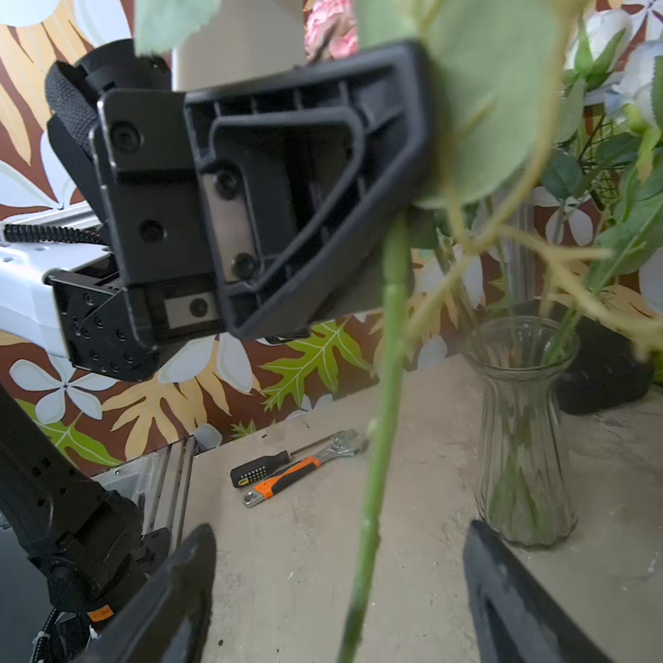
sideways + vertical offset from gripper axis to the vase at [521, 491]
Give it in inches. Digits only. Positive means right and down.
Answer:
(7.3, 8.5)
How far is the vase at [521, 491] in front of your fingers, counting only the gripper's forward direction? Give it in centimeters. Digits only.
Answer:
20.8
